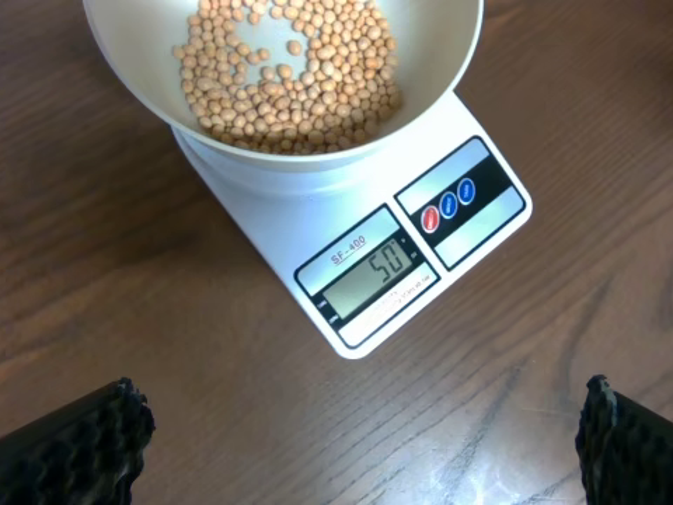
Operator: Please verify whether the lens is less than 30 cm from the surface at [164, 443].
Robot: Yep.
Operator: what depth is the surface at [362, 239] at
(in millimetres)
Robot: 259 mm.
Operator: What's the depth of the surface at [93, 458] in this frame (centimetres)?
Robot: 8.3 cm.
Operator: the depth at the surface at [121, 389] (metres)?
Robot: 0.092 m.
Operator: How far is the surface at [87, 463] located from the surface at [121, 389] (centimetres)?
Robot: 1.4 cm.
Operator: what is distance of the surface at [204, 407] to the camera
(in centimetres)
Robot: 25.7 cm.
